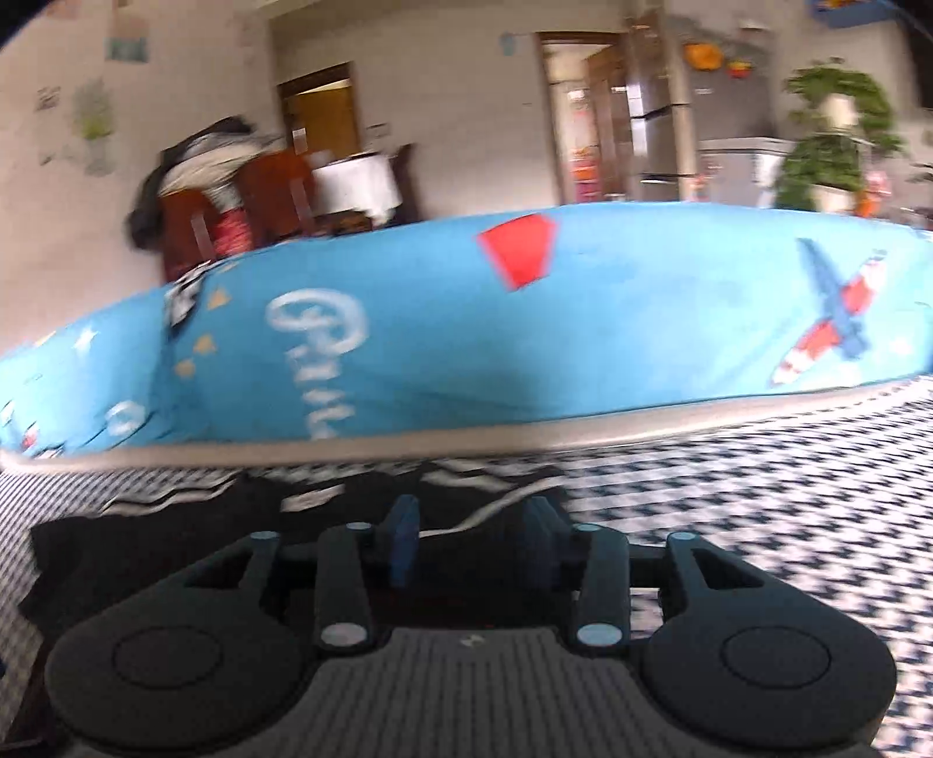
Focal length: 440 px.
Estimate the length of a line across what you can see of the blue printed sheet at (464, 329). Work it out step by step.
Real size: about 16.9 cm
Opposite edges: (453, 219), (475, 425)
Size in pixels = sqrt((475 - 453)^2 + (425 - 219)^2) = 207 px
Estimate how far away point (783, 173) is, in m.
1.048
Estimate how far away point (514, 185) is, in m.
3.545
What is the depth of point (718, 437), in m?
0.289
